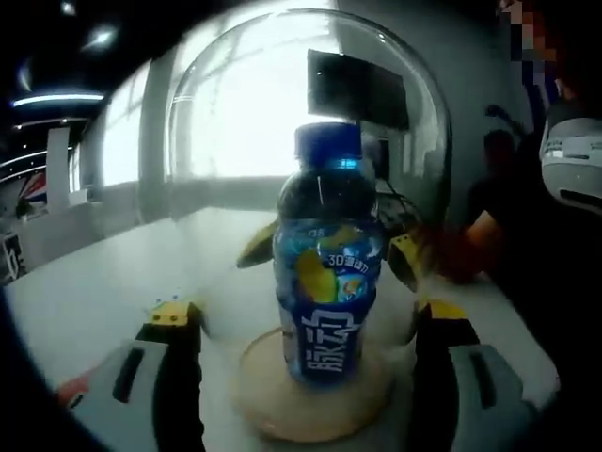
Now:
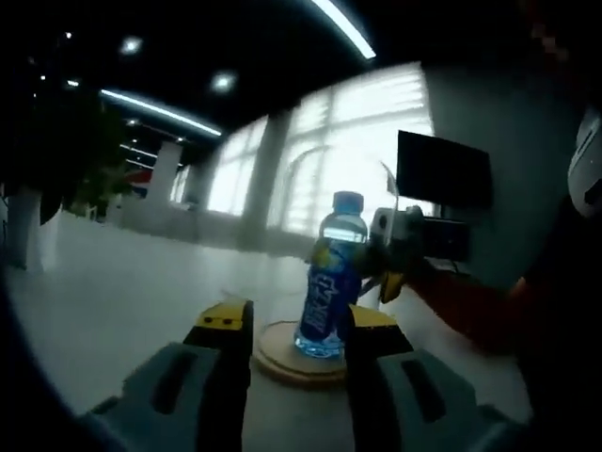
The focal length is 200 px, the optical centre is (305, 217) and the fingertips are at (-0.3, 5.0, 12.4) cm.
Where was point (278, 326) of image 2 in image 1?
[256, 349]
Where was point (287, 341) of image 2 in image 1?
[278, 375]
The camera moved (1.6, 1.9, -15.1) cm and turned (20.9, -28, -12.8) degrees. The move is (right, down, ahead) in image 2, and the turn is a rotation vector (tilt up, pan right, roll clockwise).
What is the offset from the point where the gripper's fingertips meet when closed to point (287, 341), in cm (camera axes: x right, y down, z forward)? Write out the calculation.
In image 1: (278, 375)
Lens distortion: too large to triangulate
Estimated depth ≈ 23.5 cm
Right of the camera ≈ -2.5 cm
Down from the camera ≈ 17.0 cm
From the fingertips = (right, down, depth) − fingertips = (-2.5, 17.0, 23.5) − (-0.3, 5.0, 12.4) = (-2.2, 12.0, 11.1) cm
Between the fingers? no
